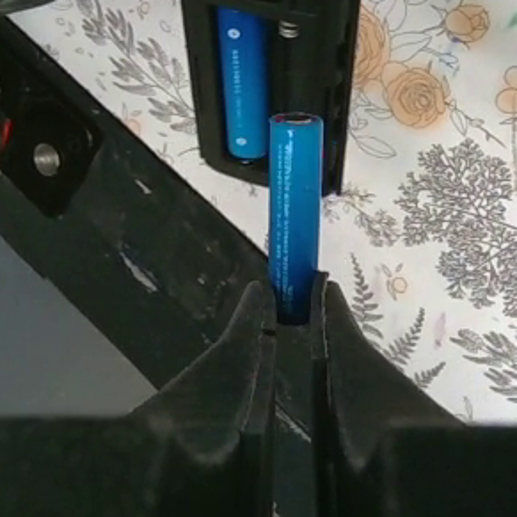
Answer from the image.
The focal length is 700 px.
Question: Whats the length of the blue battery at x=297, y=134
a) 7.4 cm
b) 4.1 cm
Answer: b)

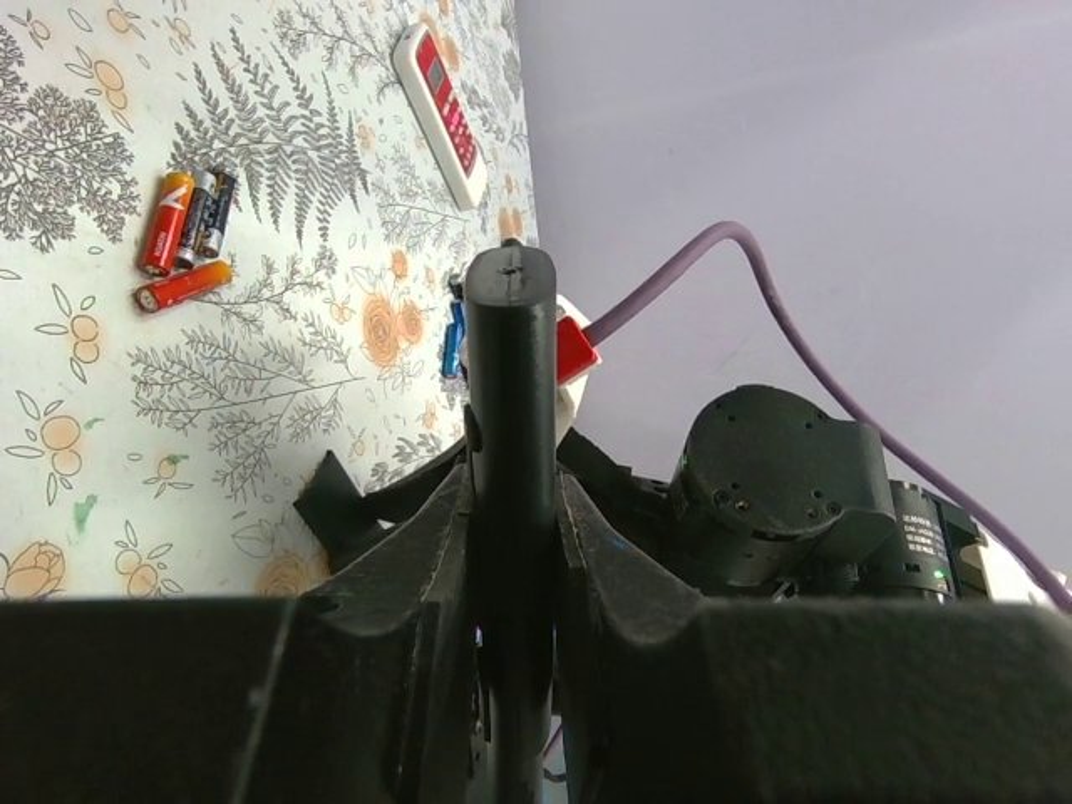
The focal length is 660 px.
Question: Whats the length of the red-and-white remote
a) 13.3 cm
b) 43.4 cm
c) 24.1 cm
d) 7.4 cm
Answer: a)

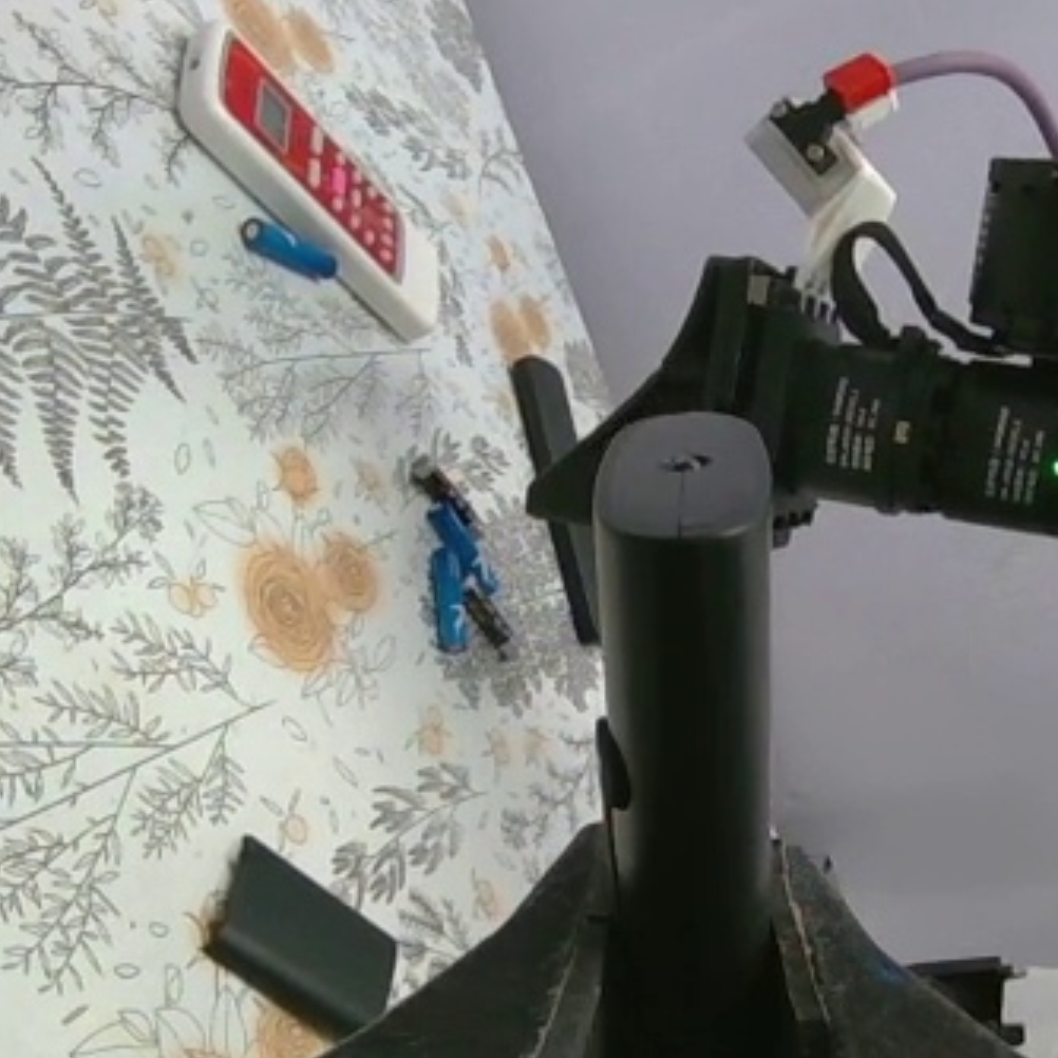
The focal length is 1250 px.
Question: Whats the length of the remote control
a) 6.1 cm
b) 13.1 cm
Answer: b)

